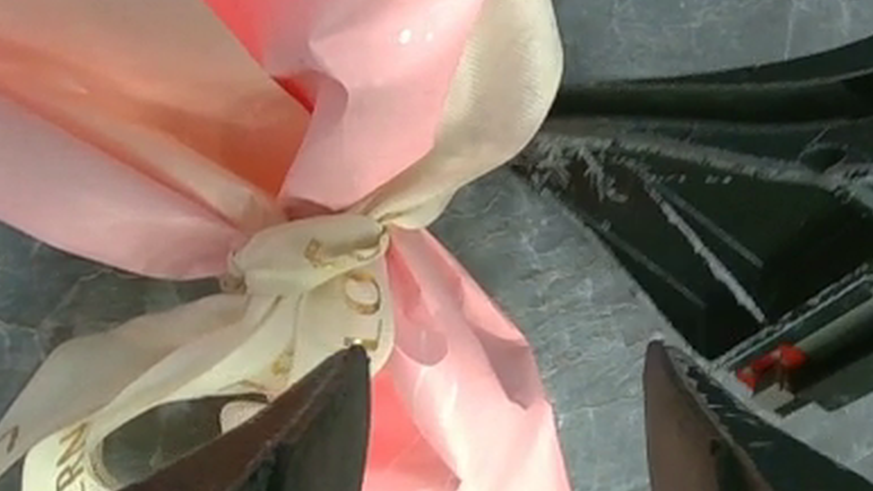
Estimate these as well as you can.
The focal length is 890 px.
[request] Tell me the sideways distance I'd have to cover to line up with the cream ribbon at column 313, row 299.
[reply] Just about 0.04 m left.
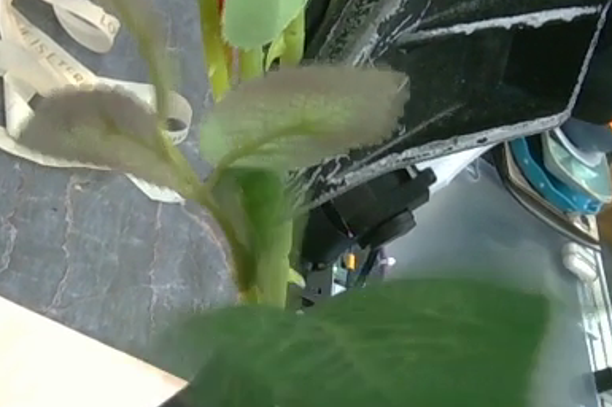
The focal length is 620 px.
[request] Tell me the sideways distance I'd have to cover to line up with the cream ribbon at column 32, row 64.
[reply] Just about 0.18 m left.
